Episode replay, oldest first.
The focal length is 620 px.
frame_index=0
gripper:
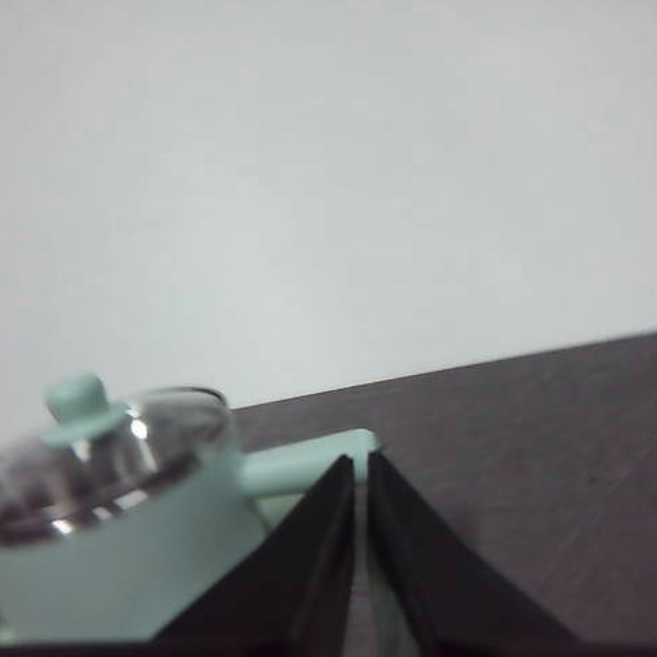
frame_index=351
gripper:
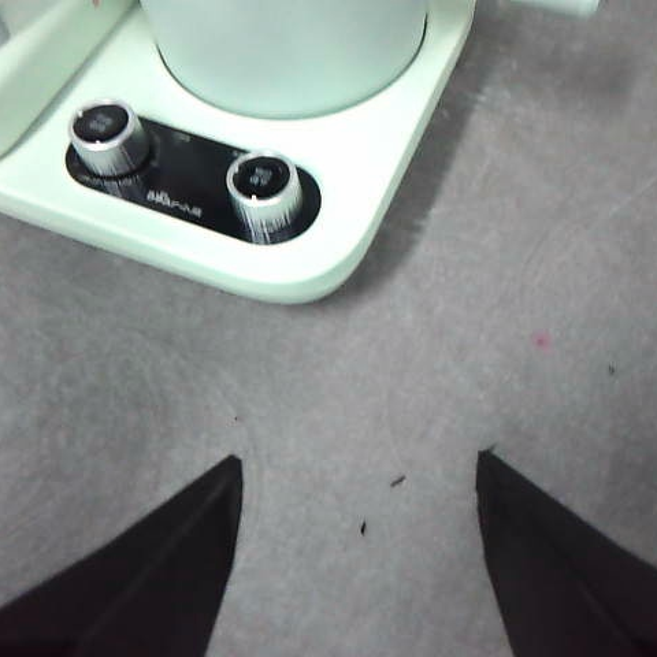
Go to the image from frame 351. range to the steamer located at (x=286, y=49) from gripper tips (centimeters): 23.3
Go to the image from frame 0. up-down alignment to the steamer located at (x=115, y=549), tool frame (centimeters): 14.1 down
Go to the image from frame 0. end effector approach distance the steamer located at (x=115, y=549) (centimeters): 14.1
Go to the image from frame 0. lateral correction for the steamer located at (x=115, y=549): left
